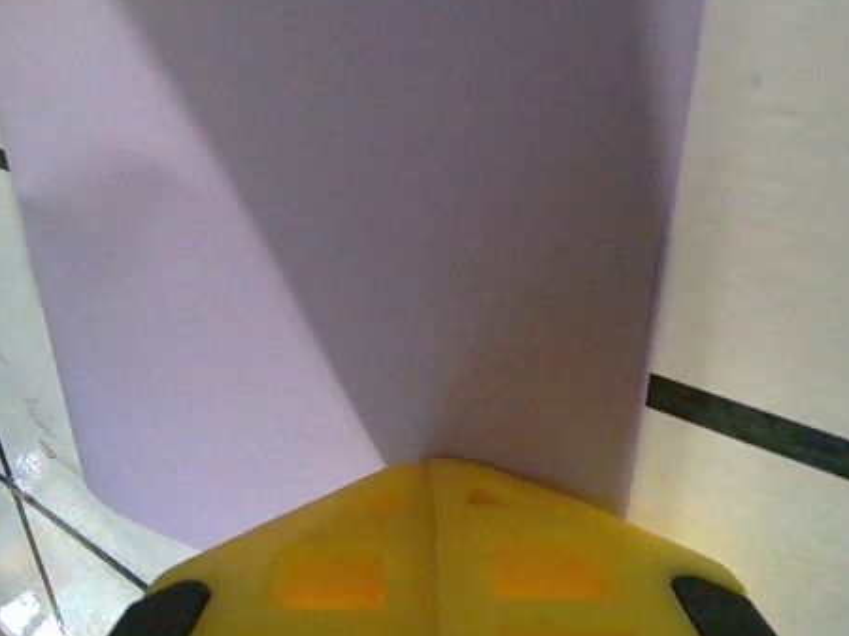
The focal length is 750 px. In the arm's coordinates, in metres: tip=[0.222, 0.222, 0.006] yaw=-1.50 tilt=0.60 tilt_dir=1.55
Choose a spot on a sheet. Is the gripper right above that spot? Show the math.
Sheet: at (363, 83)
Where the gripper would land: (439, 494)
Error right in the image ≈ -0.007 m
Error up in the image ≈ 0.052 m
Image right, in the arm's axes = (cos(yaw), sin(yaw)) = (cos(-1.50), sin(-1.50)) = (0.071, -0.997)
Image up, in the arm's axes = (-sin(yaw), cos(yaw)) = (0.997, 0.071)
Move = error right × image right + error up × image up = -0.007 × (0.071, -0.997) + 0.052 × (0.997, 0.071) = (0.051, 0.011) m
New position = tip + move = (0.222, 0.222) + (0.051, 0.011) = (0.273, 0.233) m
Distance to move = √(0.051² + 0.011²) = 0.052 m
Lined up (within 0.02 m)? 0.052 ≥ 0.02, so no
